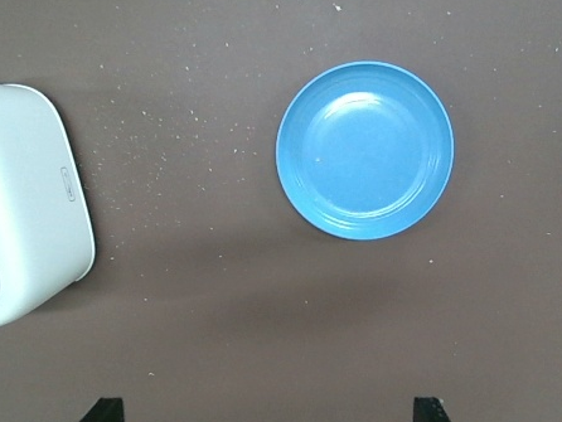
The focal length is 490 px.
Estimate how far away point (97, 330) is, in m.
0.61
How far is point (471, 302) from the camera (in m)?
0.61
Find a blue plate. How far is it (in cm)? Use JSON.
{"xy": [366, 139], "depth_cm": 55.4}
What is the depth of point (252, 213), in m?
0.58
